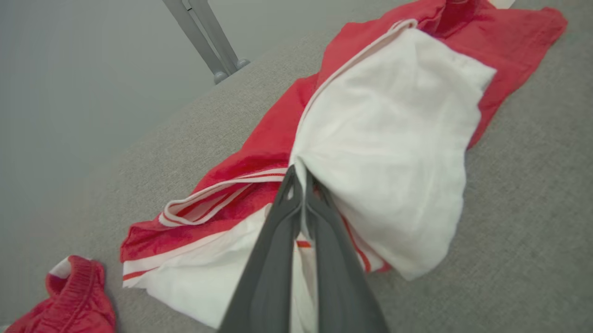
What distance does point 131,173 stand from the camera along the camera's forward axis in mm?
250

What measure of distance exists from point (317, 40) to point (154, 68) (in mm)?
412

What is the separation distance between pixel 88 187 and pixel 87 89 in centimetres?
31.7

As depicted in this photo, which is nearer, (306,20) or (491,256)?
(491,256)

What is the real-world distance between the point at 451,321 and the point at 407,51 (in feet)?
0.49

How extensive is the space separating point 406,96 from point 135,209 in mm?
246

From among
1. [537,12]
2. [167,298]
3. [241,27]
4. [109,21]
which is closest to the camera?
[167,298]

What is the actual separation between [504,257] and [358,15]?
1.014 feet

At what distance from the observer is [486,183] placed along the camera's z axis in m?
0.14

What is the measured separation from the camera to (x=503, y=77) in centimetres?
17.2

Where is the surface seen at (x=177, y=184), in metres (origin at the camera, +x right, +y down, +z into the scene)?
(-0.112, 0.024, 0.213)

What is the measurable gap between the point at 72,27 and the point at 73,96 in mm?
134

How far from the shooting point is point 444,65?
13.4 cm

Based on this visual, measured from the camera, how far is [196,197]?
0.514 ft

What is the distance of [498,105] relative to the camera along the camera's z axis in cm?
16.6

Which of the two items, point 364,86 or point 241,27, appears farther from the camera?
point 241,27

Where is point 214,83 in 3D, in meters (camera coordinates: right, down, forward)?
(-0.219, -0.203, 0.603)

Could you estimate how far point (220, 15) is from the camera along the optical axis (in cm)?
51.4

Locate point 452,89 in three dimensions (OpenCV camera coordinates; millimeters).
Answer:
(92, -41, 132)

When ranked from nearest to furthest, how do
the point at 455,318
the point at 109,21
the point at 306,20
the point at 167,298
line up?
the point at 455,318, the point at 167,298, the point at 109,21, the point at 306,20

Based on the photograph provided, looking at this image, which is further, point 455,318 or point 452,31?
point 452,31

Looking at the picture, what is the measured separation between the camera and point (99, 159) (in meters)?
0.54

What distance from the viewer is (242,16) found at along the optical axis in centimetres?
54.2
